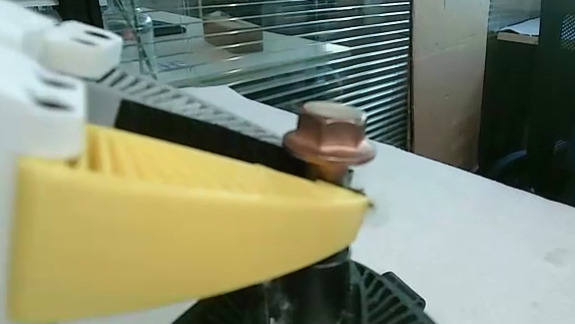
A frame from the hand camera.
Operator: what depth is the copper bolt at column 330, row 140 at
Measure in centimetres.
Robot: 9.1
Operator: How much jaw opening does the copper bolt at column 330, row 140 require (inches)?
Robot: 0.7
